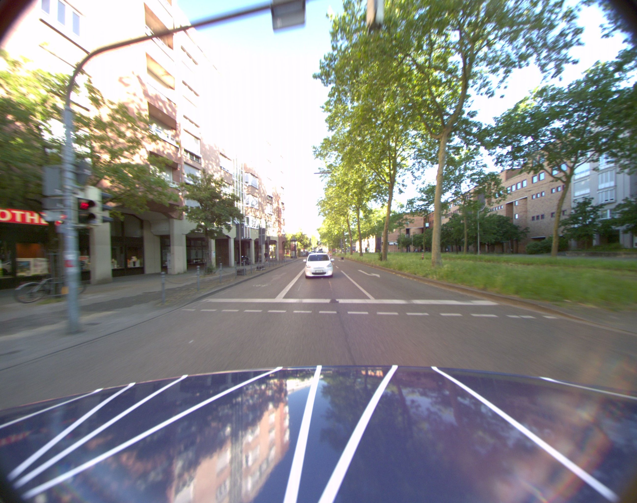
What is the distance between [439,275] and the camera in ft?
33.2

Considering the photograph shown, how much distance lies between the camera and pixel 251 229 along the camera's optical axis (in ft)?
91.7

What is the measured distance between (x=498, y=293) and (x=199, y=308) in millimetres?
9298

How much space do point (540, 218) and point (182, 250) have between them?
60675mm

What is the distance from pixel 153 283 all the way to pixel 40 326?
288 inches

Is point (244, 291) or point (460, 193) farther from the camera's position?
point (460, 193)

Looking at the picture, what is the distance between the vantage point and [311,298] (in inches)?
316

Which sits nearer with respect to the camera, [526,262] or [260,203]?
[526,262]

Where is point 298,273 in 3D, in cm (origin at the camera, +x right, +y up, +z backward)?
(-164, -153, -1720)

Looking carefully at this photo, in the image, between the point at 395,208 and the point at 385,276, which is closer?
the point at 385,276

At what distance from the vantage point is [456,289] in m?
7.91

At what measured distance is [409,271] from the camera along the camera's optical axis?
12.9 meters

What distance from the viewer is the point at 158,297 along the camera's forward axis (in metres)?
8.75

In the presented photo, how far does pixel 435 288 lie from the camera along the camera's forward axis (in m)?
8.96

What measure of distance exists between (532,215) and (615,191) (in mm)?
15815

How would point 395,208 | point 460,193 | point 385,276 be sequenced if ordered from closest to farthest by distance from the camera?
point 385,276, point 460,193, point 395,208

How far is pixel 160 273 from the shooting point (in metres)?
18.1

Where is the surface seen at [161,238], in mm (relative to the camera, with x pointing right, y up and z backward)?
(-13020, 1267, -18427)

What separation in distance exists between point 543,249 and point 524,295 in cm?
4589

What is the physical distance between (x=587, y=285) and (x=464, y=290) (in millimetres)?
2829

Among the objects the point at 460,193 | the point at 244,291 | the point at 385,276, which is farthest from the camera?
the point at 460,193

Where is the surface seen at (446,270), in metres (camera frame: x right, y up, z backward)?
(6.36, -0.81, -11.19)

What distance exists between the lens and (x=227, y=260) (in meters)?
27.0
